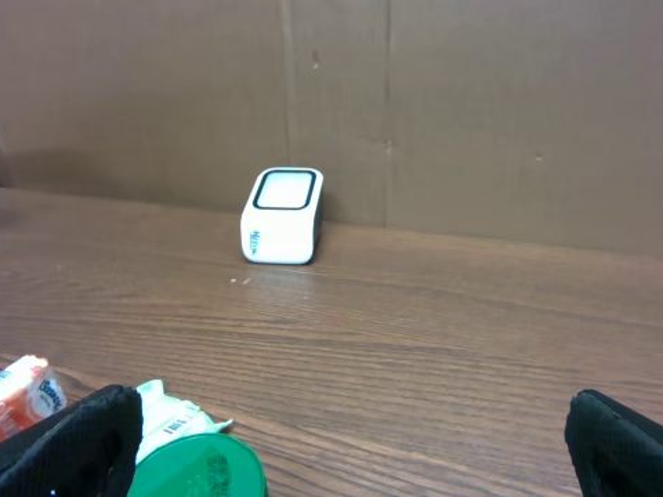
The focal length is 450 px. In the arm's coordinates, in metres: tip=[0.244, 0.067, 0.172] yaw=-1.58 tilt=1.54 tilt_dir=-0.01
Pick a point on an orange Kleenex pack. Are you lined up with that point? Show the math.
Orange Kleenex pack: pixel (4, 392)
Going straight down, the gripper lands: below the picture
Gap right in the picture ~ -0.190 m
Gap up in the picture ~ 0.108 m
Picture right, in the arm's axes = (cos(yaw), sin(yaw)) = (cos(-1.58), sin(-1.58)) = (-0.009, -1.000)
Picture up, in the arm's axes = (-sin(yaw), cos(yaw)) = (1.000, -0.009)
Move = gap right * picture right + gap up * picture up = -0.190 * (-0.009, -1.000) + 0.108 * (1.000, -0.009) = (0.110, 0.189) m
New position = tip + move = (0.244, 0.067) + (0.110, 0.189) = (0.354, 0.256) m
Length of the move = sqrt(0.110**2 + 0.189**2) = 0.219 m
Lined up (within 0.02 m)? 0.219 >= 0.02, so no
